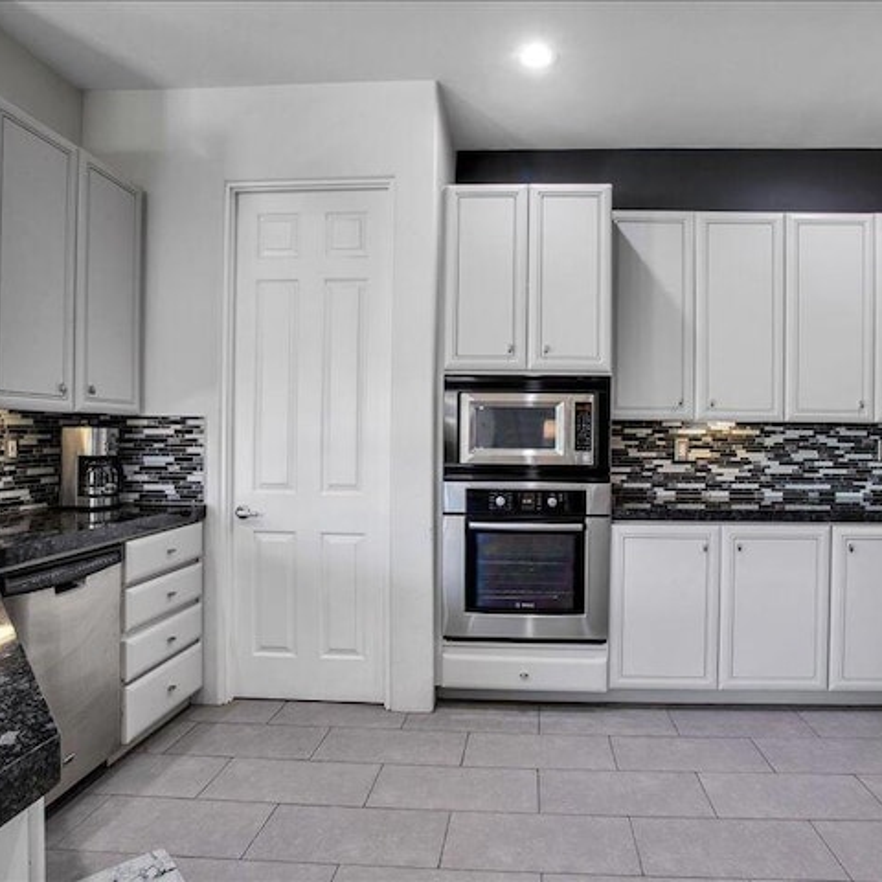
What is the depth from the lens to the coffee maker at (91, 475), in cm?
279.5
